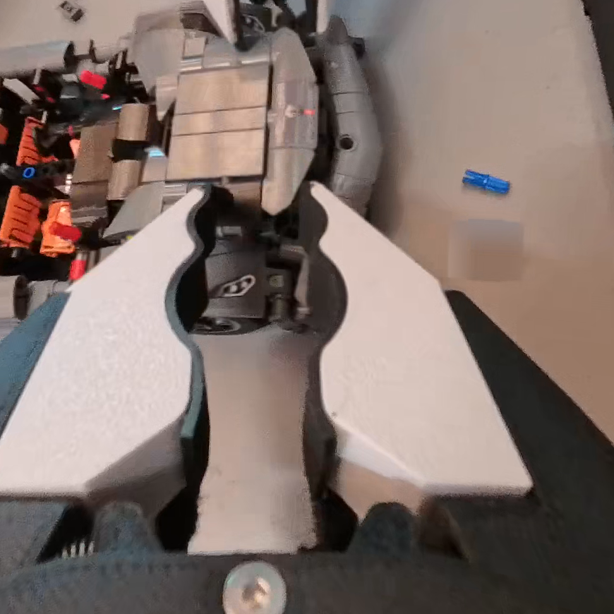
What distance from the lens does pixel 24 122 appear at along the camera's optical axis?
0.20 meters

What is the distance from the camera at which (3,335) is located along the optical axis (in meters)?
0.22

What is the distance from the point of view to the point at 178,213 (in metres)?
0.11

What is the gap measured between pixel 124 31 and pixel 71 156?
100 millimetres

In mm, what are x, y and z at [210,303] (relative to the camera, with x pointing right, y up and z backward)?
(-31, 2, -154)

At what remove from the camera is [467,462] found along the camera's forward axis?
2.78 inches

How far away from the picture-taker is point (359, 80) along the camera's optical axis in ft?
0.57

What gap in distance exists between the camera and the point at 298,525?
18.1 centimetres

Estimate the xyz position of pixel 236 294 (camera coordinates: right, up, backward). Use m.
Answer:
(-0.023, 0.005, -0.155)

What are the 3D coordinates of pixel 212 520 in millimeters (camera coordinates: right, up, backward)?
(-35, -73, -187)

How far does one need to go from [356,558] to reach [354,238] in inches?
2.59

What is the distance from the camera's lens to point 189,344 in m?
0.08

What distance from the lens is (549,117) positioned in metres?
0.19

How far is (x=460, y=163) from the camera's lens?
196 millimetres
